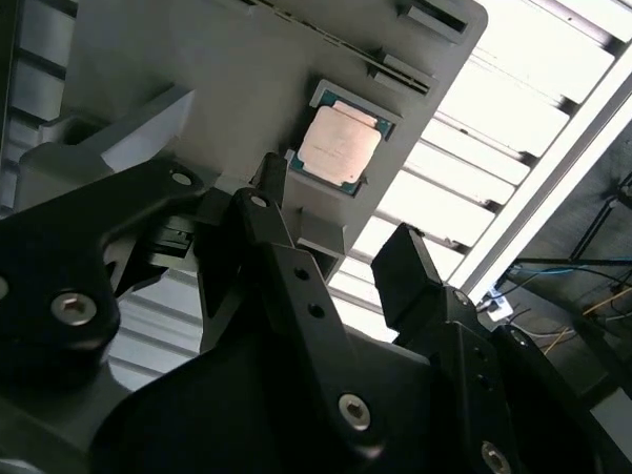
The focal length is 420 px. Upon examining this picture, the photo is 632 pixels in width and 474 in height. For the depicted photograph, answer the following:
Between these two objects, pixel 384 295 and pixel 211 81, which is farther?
pixel 211 81

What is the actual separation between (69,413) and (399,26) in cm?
24.6

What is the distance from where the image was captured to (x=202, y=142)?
272 mm

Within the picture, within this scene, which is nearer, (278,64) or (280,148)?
(278,64)

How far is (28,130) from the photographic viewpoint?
0.275m

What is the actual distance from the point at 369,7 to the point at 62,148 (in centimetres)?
17.9

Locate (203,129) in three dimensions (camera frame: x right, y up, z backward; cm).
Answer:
(-7.3, 7.0, -26.8)

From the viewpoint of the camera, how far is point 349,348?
7.5 cm

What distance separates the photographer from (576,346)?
1.471m

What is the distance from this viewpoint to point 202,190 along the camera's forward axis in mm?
107

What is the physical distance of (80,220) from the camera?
0.255 feet

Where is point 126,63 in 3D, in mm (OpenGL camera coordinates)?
(-115, 106, -248)

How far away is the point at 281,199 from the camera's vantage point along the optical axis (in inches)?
4.85

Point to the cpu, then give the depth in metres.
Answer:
(339, 142), 0.257 metres

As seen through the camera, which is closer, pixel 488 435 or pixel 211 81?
pixel 488 435

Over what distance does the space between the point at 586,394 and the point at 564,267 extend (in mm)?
758

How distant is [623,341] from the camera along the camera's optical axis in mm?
1455

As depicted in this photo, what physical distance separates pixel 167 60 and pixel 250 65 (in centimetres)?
5.0
